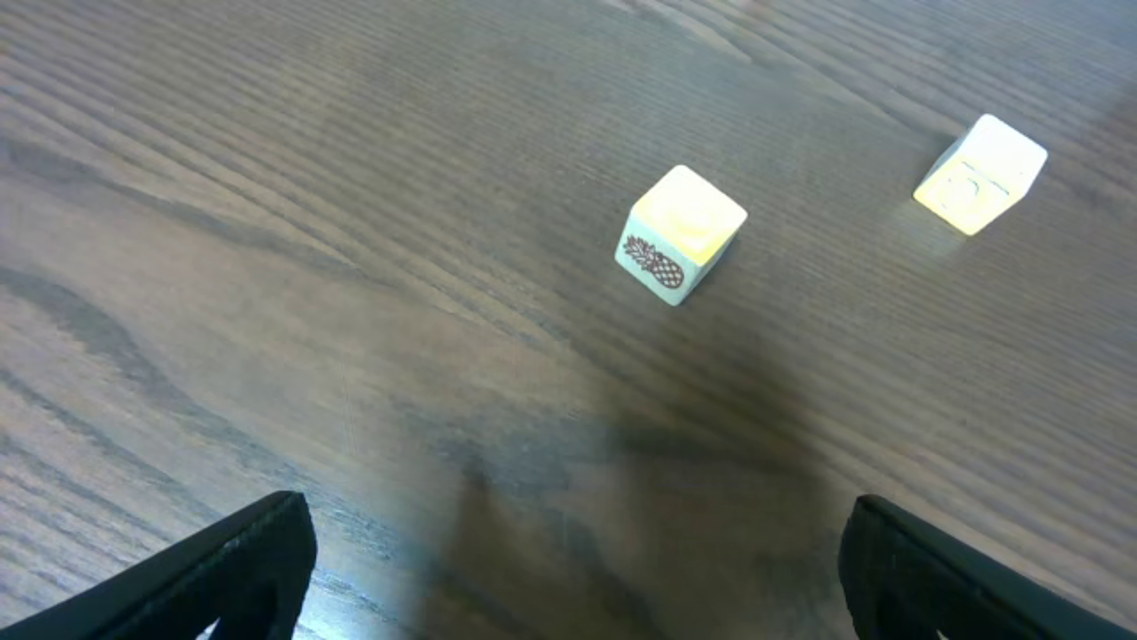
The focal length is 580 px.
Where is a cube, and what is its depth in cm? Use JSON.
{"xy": [684, 221], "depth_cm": 18.4}
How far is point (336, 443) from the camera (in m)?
0.171
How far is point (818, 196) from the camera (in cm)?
23.8
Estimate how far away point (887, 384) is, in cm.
20.4
